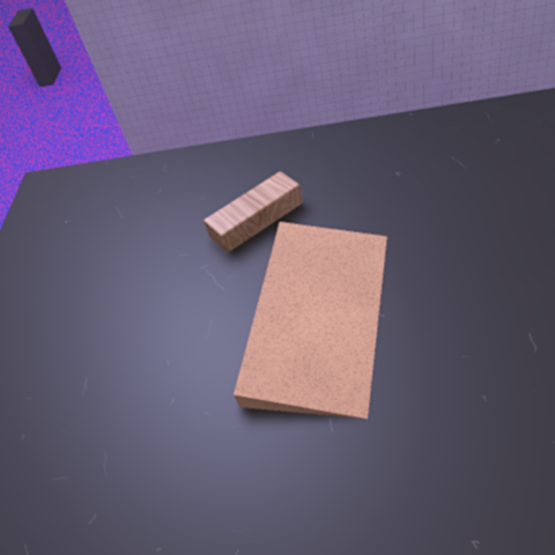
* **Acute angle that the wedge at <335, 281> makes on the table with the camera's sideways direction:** 79°
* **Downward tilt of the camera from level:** 47°
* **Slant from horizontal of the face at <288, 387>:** 11°
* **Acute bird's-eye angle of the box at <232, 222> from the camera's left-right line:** 37°
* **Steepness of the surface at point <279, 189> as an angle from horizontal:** 1°
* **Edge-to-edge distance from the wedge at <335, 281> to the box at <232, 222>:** 1.7cm
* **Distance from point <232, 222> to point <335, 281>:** 9.4cm
